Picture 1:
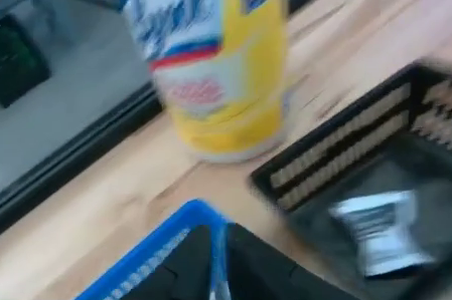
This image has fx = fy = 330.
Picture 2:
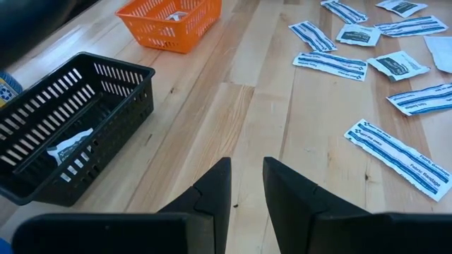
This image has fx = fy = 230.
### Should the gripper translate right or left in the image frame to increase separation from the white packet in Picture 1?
left

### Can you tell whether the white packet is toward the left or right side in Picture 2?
right

